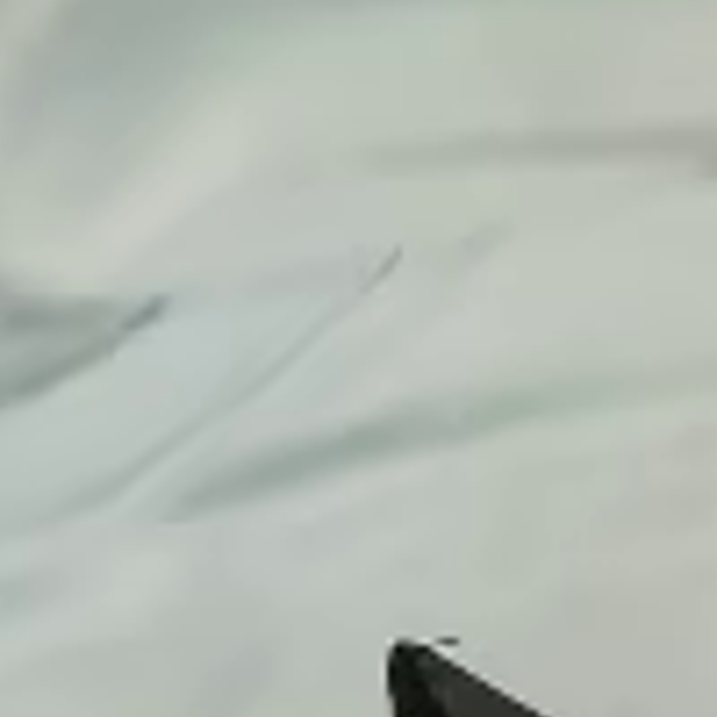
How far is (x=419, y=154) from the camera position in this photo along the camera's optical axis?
248mm

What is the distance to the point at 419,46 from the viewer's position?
0.780ft

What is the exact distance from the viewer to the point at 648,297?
0.929 ft

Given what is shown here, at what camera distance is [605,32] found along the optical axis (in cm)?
24.9

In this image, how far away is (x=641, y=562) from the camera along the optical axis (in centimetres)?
32.2

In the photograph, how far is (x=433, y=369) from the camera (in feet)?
0.899

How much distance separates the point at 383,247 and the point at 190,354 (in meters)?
0.032

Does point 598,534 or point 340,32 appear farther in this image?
point 598,534

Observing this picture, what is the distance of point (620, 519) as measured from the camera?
12.30 inches

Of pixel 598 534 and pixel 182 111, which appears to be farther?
pixel 598 534

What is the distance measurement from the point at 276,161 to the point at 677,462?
10.7cm

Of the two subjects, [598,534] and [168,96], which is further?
[598,534]

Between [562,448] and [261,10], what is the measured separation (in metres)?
0.104

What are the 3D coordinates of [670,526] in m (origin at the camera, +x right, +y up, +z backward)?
(0.056, -0.031, -0.319)

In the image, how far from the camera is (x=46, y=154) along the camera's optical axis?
0.225 metres

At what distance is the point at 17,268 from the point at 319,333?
5.0 cm

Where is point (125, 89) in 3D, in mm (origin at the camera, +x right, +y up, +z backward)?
(-30, 35, -224)

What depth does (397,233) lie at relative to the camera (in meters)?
0.255

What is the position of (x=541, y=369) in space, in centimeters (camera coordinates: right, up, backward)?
(2.9, -0.2, -28.3)

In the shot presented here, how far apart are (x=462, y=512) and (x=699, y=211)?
63 mm

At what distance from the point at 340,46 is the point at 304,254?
32 mm
